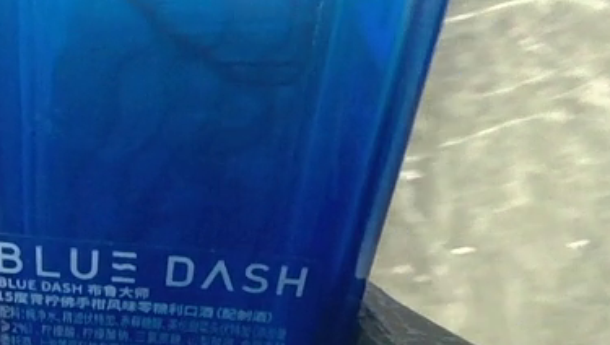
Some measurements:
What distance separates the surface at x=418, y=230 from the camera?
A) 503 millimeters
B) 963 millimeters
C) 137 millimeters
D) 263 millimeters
A
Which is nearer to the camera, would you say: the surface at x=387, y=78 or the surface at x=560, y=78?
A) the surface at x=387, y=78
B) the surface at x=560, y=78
A
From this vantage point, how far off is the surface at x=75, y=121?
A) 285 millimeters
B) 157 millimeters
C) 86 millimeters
C
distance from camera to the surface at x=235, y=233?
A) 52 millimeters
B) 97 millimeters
B
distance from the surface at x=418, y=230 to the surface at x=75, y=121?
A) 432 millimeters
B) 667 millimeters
A
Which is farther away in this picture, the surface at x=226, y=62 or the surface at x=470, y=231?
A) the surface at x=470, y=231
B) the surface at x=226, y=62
A
